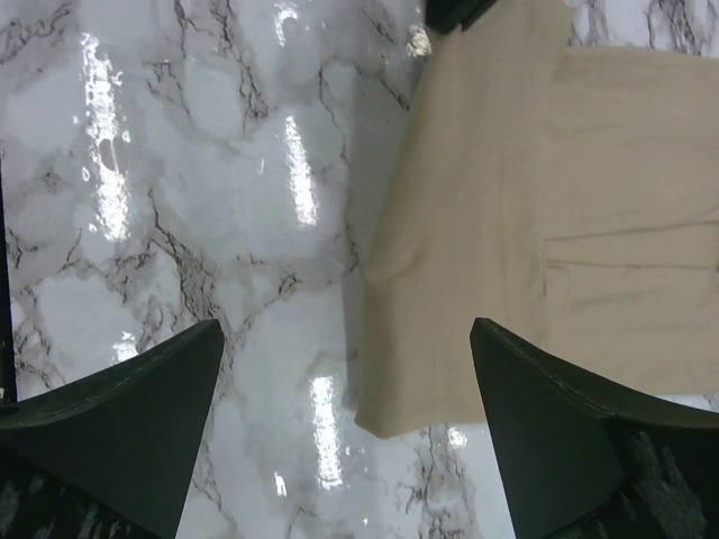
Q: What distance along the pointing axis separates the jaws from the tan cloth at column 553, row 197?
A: ~12.2 centimetres
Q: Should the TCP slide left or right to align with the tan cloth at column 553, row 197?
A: Right
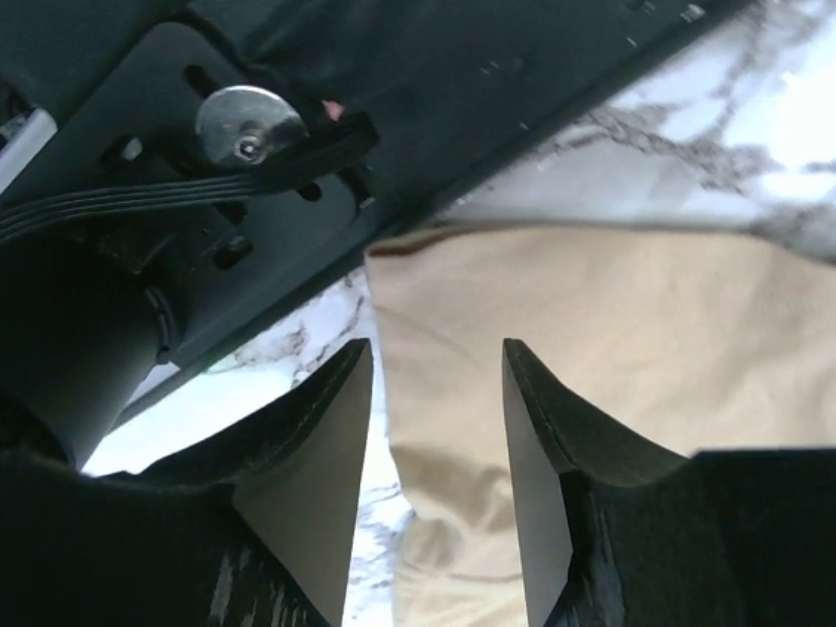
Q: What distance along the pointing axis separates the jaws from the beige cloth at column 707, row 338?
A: ~2.7 centimetres
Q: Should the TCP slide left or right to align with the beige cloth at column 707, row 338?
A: Right
